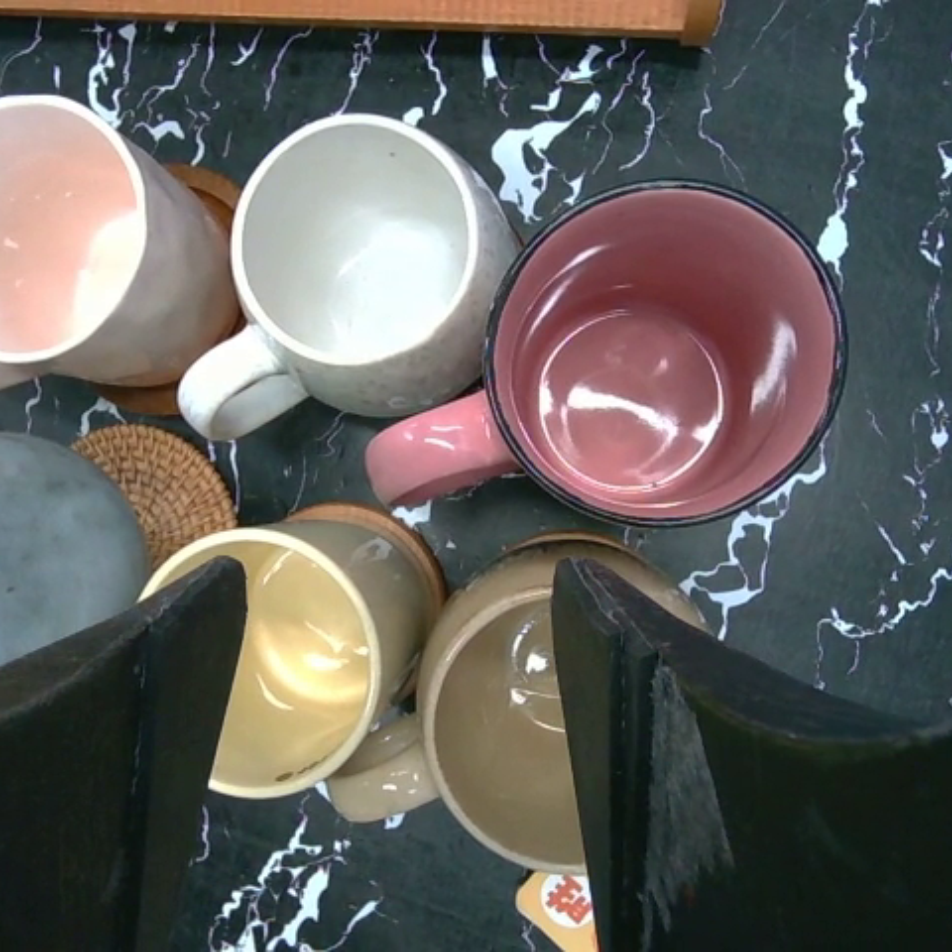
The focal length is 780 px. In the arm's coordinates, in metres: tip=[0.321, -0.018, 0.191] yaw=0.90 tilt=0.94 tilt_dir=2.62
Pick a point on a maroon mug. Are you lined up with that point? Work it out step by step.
Maroon mug: at (665, 352)
Spot straight below the gripper: (489, 543)
Gap right in the picture ≈ 0.070 m
Gap up in the picture ≈ 0.075 m
Picture right, in the arm's axes = (cos(yaw), sin(yaw)) = (cos(0.90), sin(0.90)) = (0.622, 0.783)
Picture up, in the arm's axes = (-sin(yaw), cos(yaw)) = (-0.783, 0.622)
Move = gap right · picture right + gap up · picture up = 0.070 · (0.622, 0.783) + 0.075 · (-0.783, 0.622) = (-0.015, 0.101) m
New position = tip + move = (0.321, -0.018) + (-0.015, 0.101) = (0.306, 0.083) m
Distance to move = √((-0.015)² + 0.101²) = 0.102 m
Lined up (within 0.02 m)? 0.102 ≥ 0.02, so no
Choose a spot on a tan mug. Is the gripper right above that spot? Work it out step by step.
Tan mug: at (344, 584)
Spot straight below the gripper: (489, 543)
Gap right in the picture ≈ -0.032 m
Gap up in the picture ≈ -0.009 m
Picture right, in the arm's axes = (cos(yaw), sin(yaw)) = (cos(0.90), sin(0.90)) = (0.622, 0.783)
Picture up, in the arm's axes = (-sin(yaw), cos(yaw)) = (-0.783, 0.622)
Move = gap right · picture right + gap up · picture up = -0.032 · (0.622, 0.783) + (-0.009) · (-0.783, 0.622) = (-0.013, -0.031) m
New position = tip + move = (0.321, -0.018) + (-0.013, -0.031) = (0.308, -0.049) m
Distance to move = √((-0.013)² + (-0.031)²) = 0.034 m
Lined up (within 0.02 m)? 0.034 ≥ 0.02, so no
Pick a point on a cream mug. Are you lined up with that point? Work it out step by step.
Cream mug: at (62, 256)
Spot straight below the gripper: (489, 543)
Gap right in the picture ≈ -0.162 m
Gap up in the picture ≈ 0.111 m
Picture right, in the arm's axes = (cos(yaw), sin(yaw)) = (cos(0.90), sin(0.90)) = (0.622, 0.783)
Picture up, in the arm's axes = (-sin(yaw), cos(yaw)) = (-0.783, 0.622)
Move = gap right · picture right + gap up · picture up = -0.162 · (0.622, 0.783) + 0.111 · (-0.783, 0.622) = (-0.188, -0.058) m
New position = tip + move = (0.321, -0.018) + (-0.188, -0.058) = (0.133, -0.076) m
Distance to move = √((-0.188)² + (-0.058)²) = 0.197 m
Lined up (within 0.02 m)? 0.197 ≥ 0.02, so no
